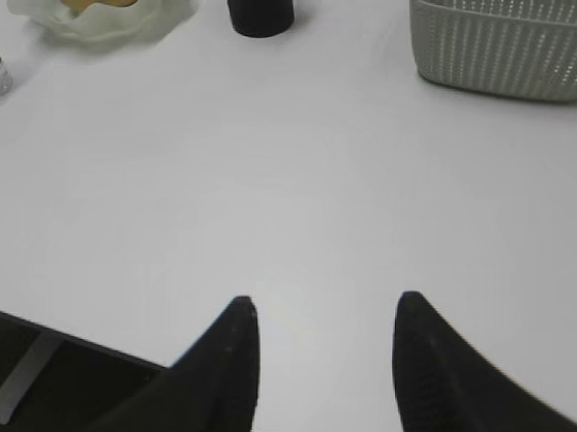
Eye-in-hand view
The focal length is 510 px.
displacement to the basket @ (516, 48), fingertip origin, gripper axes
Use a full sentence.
The TCP reaches the basket @ (516, 48) after a tool-frame translation of 17 cm to the right, 3 cm up and 37 cm forward.
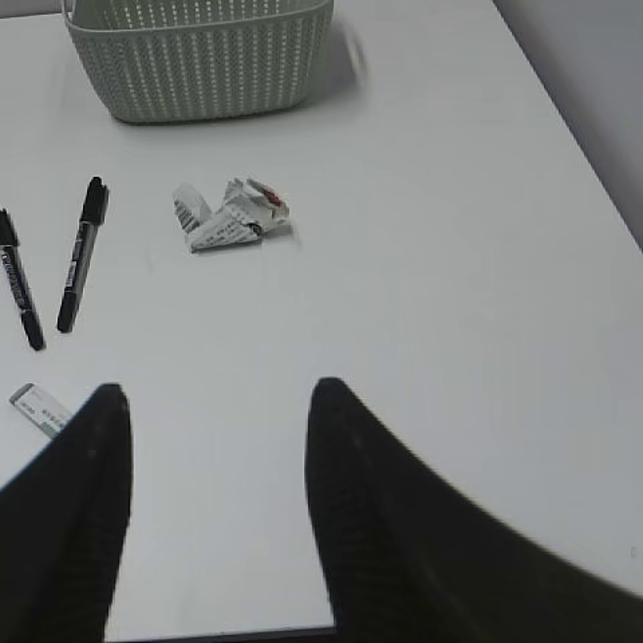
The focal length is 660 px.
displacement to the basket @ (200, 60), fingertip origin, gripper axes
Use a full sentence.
The TCP reaches the basket @ (200, 60) after a tool-frame translation of 1 cm to the left, 3 cm up and 41 cm forward.
